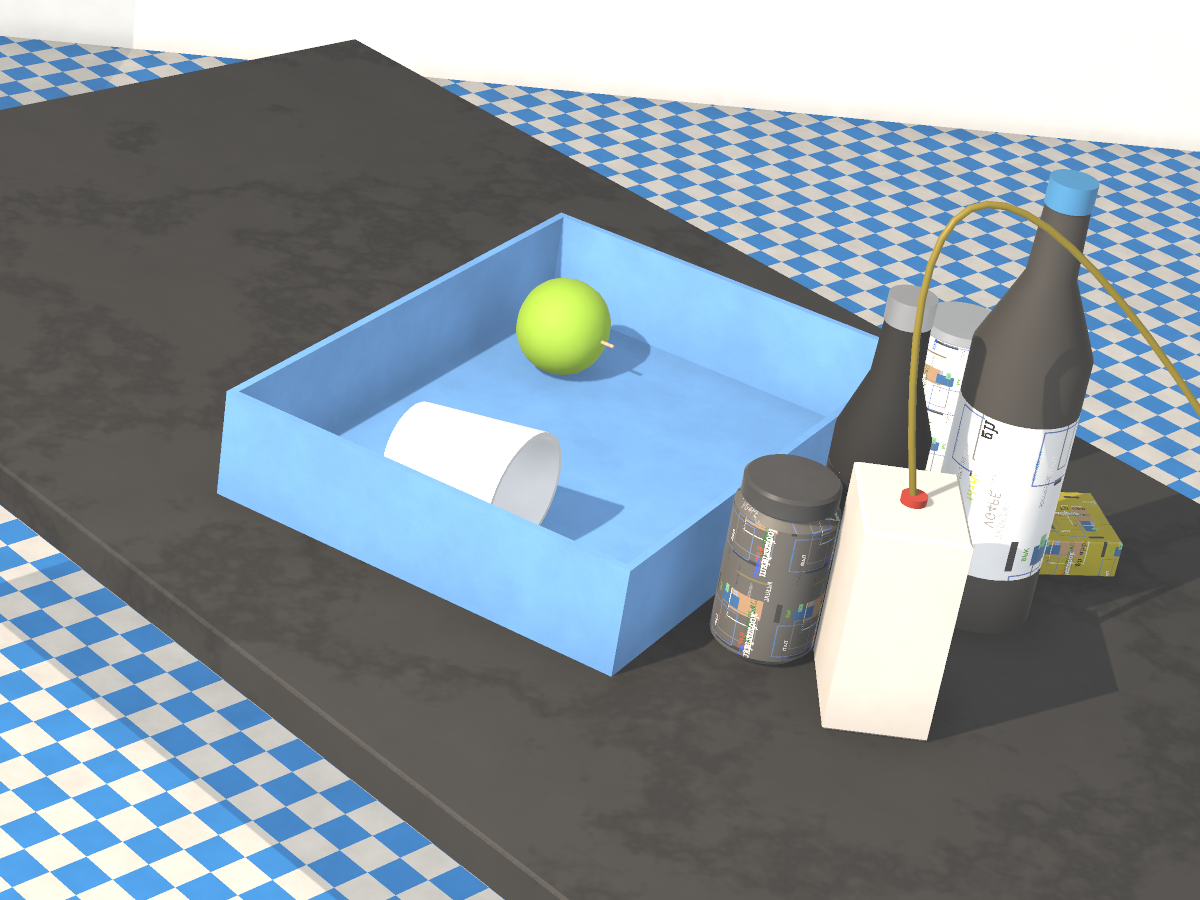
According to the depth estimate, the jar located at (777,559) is one hundred seventy-two centimetres from the camera.
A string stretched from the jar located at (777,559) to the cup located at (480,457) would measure twenty centimetres.
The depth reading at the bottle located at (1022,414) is one hundred seventy-six centimetres.
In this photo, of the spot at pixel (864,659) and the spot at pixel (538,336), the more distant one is the spot at pixel (538,336).
